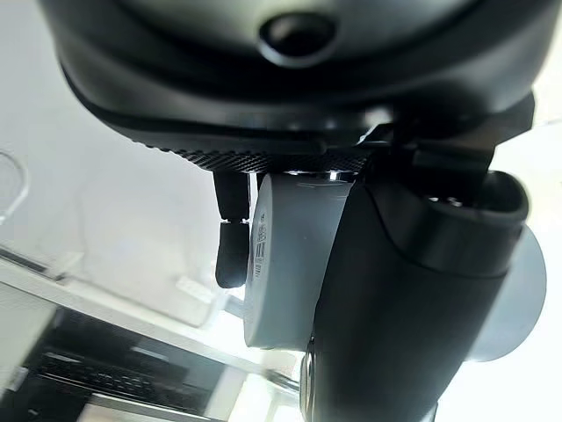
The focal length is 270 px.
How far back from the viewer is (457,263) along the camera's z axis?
0.052 metres

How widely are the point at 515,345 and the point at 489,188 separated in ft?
0.267

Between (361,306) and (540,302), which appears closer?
(361,306)

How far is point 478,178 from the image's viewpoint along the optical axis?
0.055 meters

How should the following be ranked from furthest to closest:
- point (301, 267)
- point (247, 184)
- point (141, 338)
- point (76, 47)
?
point (141, 338), point (247, 184), point (301, 267), point (76, 47)

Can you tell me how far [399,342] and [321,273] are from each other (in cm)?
2.8

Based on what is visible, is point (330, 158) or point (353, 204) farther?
point (330, 158)

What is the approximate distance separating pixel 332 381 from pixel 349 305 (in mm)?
24

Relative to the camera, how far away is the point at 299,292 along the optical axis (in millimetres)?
84

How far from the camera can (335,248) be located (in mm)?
73

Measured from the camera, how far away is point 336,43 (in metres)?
0.045

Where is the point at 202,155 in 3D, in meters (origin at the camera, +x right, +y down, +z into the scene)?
(-0.027, -0.020, 0.080)

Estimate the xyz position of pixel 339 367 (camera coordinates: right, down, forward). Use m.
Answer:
(0.012, 0.038, 0.070)

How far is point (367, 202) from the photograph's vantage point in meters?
0.060

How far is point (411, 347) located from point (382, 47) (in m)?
0.061

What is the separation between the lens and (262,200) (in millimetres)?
102

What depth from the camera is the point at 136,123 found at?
0.059m

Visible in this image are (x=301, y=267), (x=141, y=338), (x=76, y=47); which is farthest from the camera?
(x=141, y=338)

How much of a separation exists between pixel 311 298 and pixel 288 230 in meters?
0.023

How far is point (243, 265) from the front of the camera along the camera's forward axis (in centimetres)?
13.7

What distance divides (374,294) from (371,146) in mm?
37

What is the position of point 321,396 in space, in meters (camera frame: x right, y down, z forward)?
(0.008, 0.050, 0.076)
